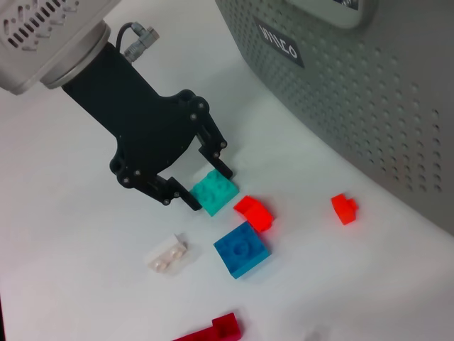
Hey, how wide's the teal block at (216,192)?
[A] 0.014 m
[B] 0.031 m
[B]
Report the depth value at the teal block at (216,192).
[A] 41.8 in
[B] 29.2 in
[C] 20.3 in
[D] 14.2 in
[D]
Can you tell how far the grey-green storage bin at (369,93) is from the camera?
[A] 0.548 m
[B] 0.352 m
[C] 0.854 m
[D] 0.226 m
[D]
